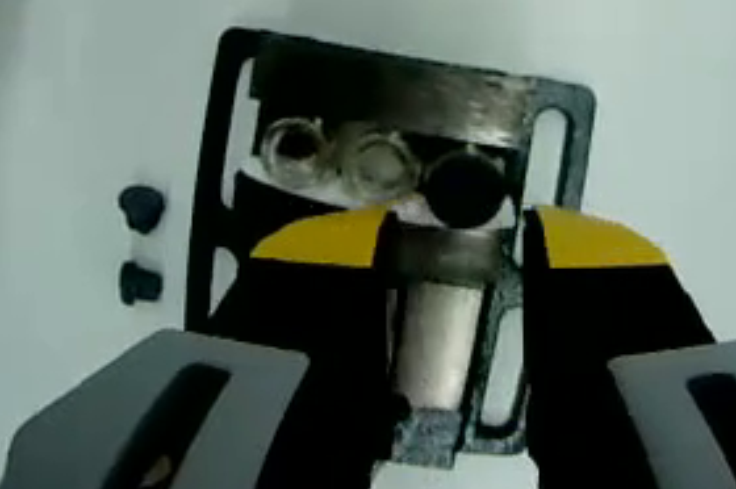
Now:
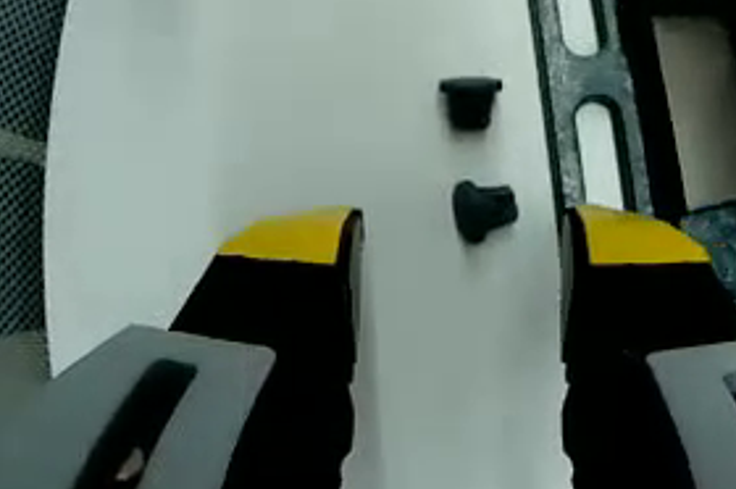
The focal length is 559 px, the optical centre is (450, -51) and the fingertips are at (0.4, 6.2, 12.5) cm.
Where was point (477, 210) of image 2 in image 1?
[125, 288]
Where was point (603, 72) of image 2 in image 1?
[234, 226]
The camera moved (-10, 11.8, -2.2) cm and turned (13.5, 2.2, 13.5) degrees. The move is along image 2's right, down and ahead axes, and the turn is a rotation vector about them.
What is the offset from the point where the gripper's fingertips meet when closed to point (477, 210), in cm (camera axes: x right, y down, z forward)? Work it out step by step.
Same point in image 1: (125, 288)
Lens distortion: too large to triangulate
Depth ≈ 14.0 cm
Right of the camera ≈ 0.7 cm
Down from the camera ≈ 7.1 cm
Offset = (right, down, depth) − fingertips = (0.7, 7.1, 14.0) − (0.4, 6.2, 12.5) = (0.3, 0.9, 1.5) cm
Is that point where the fingertips would close? maybe
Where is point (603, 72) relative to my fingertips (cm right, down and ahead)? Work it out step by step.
Same point in image 1: (234, 226)
Lens distortion: too large to triangulate
Depth ≈ 16.1 cm
Right of the camera ≈ 4.6 cm
Down from the camera ≈ 3.7 cm
Offset = (right, down, depth) − fingertips = (4.6, 3.7, 16.1) − (0.4, 6.2, 12.5) = (4.2, -2.5, 3.6) cm
Is that point where the fingertips would close? no
